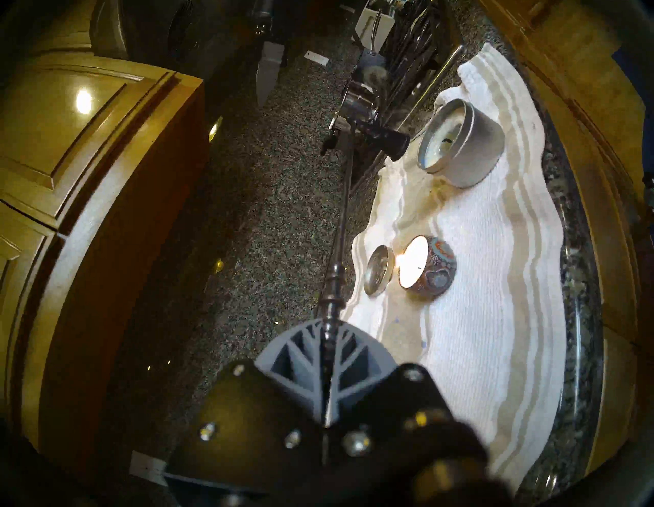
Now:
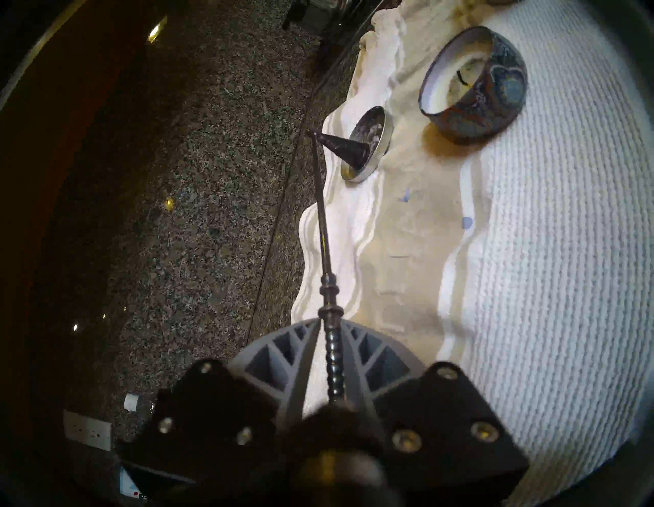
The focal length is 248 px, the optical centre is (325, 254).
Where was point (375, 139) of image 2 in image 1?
[384, 268]
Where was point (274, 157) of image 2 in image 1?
[317, 250]
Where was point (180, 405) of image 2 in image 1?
on the gripper
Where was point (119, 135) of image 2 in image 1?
[199, 237]
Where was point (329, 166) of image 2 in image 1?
[357, 273]
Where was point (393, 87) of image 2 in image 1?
[396, 231]
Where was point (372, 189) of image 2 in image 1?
[381, 304]
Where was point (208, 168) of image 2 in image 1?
[267, 262]
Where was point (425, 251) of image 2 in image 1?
[404, 358]
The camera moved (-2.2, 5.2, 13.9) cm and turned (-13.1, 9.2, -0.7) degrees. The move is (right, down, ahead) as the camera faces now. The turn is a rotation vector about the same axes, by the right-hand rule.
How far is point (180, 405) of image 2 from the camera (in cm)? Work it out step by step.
Same point in image 1: it moves with the camera, so can't triangulate
Estimated depth ~ 6.0 cm
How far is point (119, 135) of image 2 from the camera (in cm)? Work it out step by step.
Same point in image 1: (199, 237)
Lens distortion: too large to triangulate
Estimated depth ~ 43.7 cm
